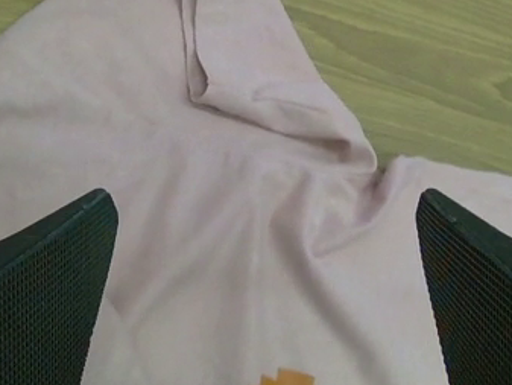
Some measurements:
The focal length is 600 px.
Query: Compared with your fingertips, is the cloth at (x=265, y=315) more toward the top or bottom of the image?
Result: bottom
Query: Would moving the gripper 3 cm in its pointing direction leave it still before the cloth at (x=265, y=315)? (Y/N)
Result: Y
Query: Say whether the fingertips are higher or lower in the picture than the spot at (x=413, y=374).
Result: higher
